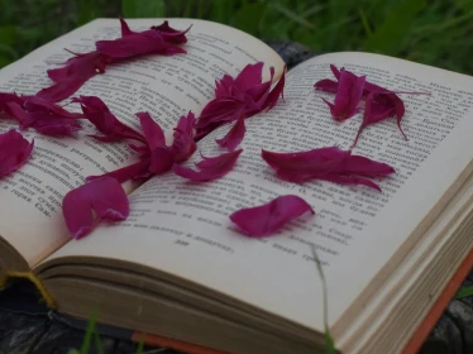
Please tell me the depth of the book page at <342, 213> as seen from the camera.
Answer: 58.6 centimeters
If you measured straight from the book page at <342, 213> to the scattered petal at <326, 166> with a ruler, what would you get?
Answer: 2.6 centimeters
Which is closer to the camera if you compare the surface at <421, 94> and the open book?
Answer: the open book
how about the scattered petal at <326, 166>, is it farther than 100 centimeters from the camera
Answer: no
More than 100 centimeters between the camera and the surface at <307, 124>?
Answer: no
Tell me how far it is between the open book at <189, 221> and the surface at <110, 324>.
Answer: 4.7 centimeters
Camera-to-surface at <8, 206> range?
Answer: 59.9 centimeters
